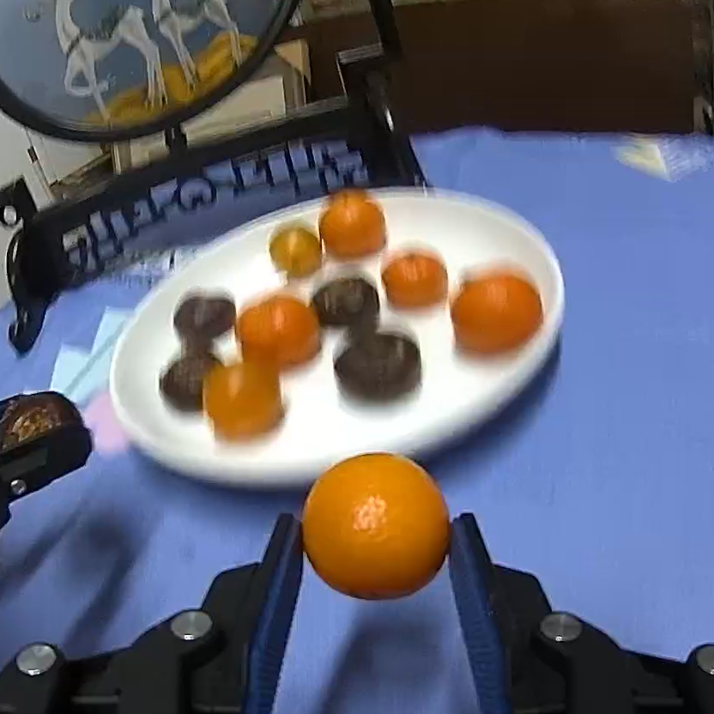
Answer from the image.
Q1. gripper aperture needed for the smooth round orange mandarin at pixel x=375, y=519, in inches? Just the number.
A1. 1.3

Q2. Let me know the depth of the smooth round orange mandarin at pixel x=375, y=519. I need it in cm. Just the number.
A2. 11.5

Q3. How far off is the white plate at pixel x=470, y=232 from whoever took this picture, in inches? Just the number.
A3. 12.8

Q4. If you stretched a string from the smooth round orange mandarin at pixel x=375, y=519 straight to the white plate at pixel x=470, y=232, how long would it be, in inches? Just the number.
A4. 10.1

